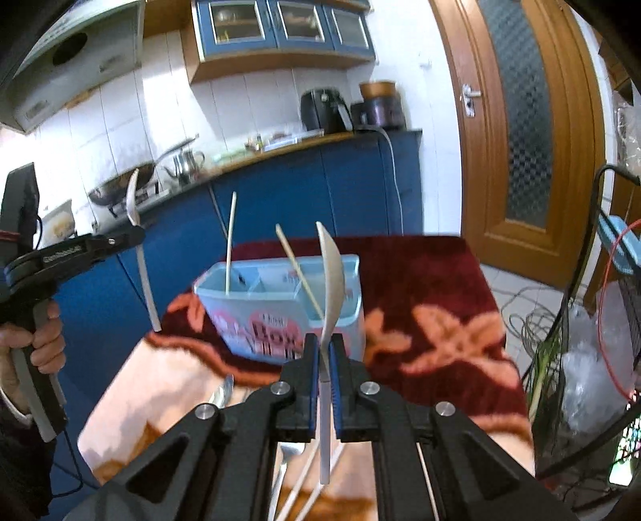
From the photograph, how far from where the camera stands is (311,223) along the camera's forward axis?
101.7 centimetres

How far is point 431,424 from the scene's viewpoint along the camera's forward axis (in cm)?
6.2

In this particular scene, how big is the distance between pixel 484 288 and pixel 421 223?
1.387 meters

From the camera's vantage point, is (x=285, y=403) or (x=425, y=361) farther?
(x=425, y=361)

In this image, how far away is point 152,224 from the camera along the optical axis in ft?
2.042

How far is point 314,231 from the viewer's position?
3.419ft

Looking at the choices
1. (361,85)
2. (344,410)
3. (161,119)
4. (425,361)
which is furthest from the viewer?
(361,85)

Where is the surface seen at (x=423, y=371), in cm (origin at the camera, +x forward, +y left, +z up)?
(23.5, -11.0, -10.0)

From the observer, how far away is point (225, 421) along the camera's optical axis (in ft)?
0.210

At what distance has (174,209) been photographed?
2.164 ft

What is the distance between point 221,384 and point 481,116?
142.0 cm

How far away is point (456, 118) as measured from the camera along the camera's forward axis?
3.270ft

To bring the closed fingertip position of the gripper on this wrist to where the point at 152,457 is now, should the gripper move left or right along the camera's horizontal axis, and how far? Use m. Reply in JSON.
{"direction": "left", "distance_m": 0.046}

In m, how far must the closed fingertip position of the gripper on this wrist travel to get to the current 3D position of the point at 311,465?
0.142

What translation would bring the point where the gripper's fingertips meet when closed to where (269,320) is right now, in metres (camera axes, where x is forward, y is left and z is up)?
(0.118, 0.054, -0.007)

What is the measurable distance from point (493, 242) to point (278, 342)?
1379 mm

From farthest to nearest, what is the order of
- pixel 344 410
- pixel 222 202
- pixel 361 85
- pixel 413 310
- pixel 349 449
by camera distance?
pixel 361 85, pixel 222 202, pixel 413 310, pixel 349 449, pixel 344 410

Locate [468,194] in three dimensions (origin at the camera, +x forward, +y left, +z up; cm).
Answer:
(112.3, -81.5, 46.2)

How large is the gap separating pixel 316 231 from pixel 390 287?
2.378 feet

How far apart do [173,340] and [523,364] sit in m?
1.155

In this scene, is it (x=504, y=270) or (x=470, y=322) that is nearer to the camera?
(x=470, y=322)

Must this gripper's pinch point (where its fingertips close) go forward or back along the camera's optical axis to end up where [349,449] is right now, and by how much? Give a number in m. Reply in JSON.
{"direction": "forward", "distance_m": 0.055}

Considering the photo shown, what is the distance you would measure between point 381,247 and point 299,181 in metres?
0.576

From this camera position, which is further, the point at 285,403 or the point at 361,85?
the point at 361,85

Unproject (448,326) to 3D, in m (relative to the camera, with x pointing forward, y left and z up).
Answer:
(0.277, -0.161, -0.060)

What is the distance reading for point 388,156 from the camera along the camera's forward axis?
1154 mm

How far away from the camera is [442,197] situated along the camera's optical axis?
136.7 centimetres
